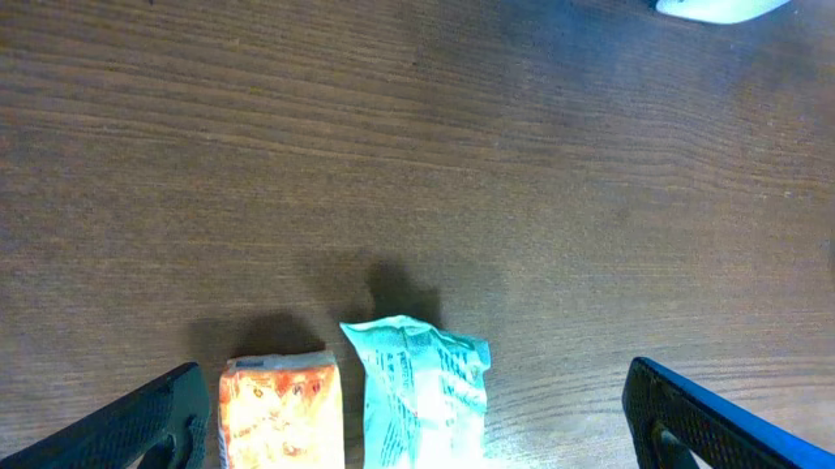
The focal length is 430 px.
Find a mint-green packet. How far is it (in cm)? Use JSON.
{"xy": [427, 364], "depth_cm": 19.2}
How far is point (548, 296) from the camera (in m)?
0.266
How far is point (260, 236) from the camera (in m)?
0.204
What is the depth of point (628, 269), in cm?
28.7
